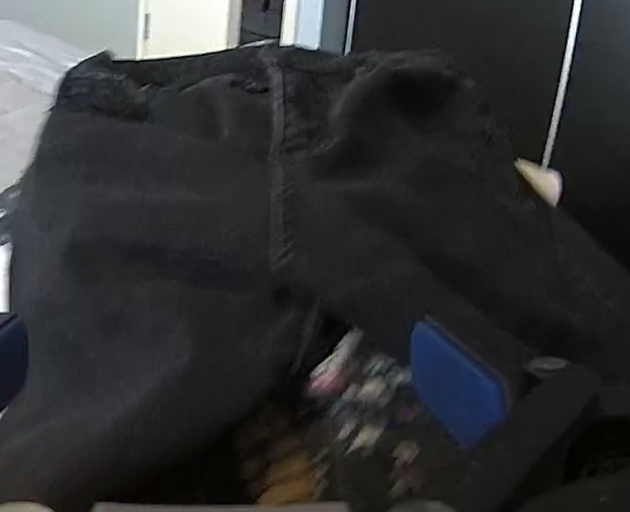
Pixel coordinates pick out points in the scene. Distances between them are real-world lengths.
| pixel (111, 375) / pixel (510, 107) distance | 57.1 inches |
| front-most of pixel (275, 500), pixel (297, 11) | pixel (275, 500) |
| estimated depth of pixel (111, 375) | 12.1 inches |
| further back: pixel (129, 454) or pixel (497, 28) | pixel (497, 28) |
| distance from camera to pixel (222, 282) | 12.3 inches |
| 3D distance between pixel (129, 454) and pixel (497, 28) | 59.0 inches |
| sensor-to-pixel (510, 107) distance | 62.2 inches |
